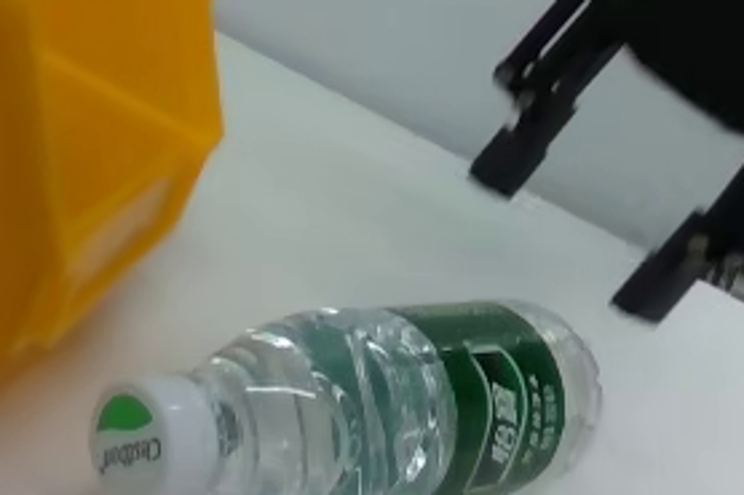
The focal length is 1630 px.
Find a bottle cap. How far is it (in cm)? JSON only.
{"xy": [153, 426], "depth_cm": 39.8}
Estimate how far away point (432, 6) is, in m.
0.813
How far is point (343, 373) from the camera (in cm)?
43.7
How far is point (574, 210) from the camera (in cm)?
81.4
